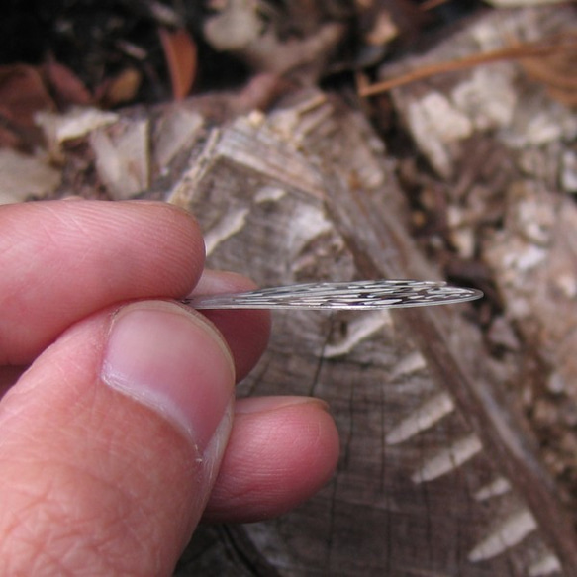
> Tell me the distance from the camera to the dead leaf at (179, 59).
About 0.40 m.
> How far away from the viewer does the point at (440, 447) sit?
About 0.28 m.
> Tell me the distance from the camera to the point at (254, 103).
About 0.34 m.
